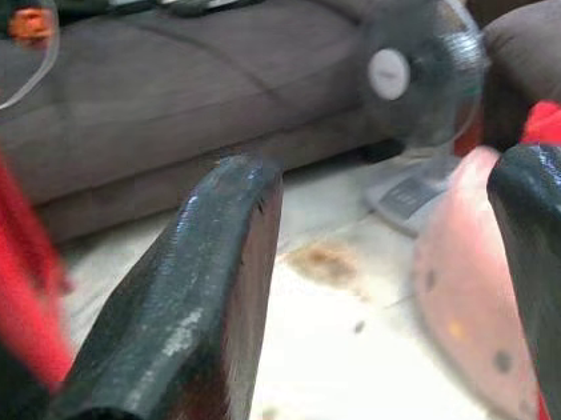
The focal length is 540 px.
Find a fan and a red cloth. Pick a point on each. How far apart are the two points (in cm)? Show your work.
Fan: at (423, 52), depth ≈ 107.1 cm
Red cloth: at (23, 299), depth ≈ 80.1 cm
Difference across the image ≈ 75.4 cm
Depth difference = 107.1 - 80.1 = 27.0 cm
Straight-line distance = sqrt(difference across the image^2 + depth difference^2) = sqrt(75.4^2 + 27.0^2) = 80.1 cm
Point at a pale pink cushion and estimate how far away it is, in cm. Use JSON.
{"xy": [464, 290], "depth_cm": 90.5}
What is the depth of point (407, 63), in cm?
105.2
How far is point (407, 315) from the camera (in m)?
1.061
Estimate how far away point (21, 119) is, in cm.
96.3
